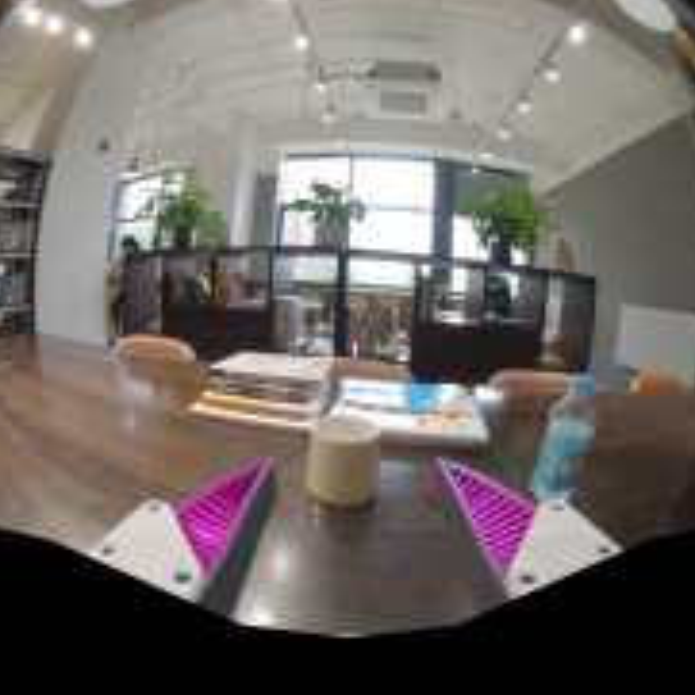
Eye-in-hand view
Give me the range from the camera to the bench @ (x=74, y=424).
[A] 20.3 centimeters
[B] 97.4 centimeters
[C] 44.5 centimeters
[C] 44.5 centimeters
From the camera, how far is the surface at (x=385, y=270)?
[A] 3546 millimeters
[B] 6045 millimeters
[B] 6045 millimeters
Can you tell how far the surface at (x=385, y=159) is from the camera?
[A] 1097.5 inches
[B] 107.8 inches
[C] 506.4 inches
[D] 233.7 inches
[D] 233.7 inches
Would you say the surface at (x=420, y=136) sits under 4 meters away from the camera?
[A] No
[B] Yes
[A] No
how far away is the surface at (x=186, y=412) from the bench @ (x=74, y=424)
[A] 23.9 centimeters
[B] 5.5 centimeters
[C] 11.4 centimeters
[A] 23.9 centimeters
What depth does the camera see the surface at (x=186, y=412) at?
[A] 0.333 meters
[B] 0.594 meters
[B] 0.594 meters
